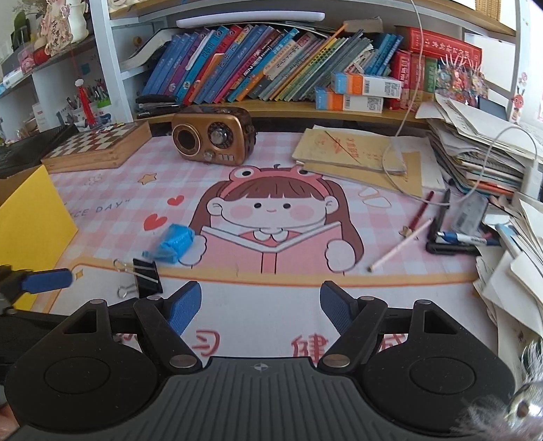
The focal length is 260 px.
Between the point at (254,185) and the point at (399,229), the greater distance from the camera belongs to the point at (254,185).
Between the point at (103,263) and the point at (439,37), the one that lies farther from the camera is the point at (439,37).
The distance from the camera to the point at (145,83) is 56 cm.
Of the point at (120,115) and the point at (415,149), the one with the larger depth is the point at (120,115).
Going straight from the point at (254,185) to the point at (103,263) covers 23 cm.
